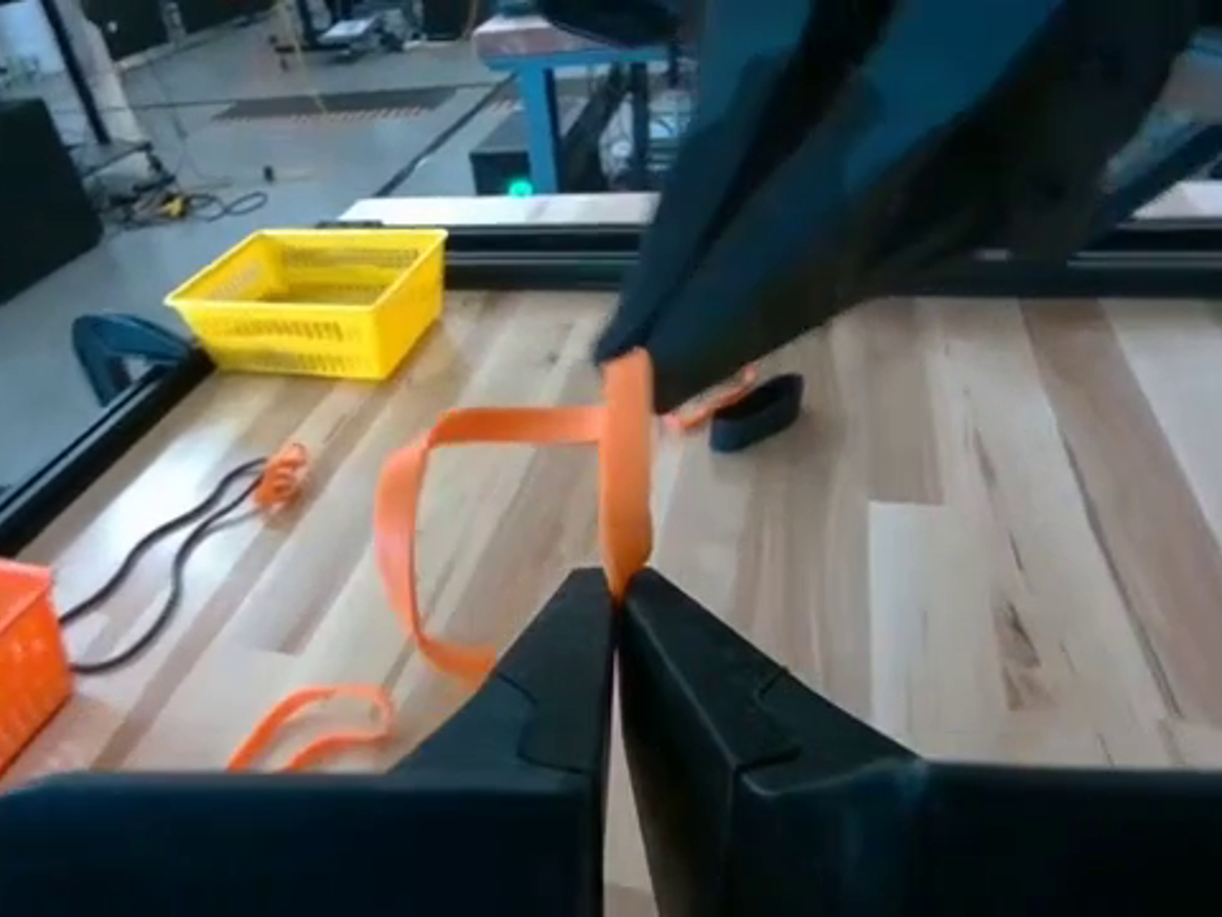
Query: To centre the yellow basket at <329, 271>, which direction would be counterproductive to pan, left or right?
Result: Right.
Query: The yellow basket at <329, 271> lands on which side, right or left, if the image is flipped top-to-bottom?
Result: Left.
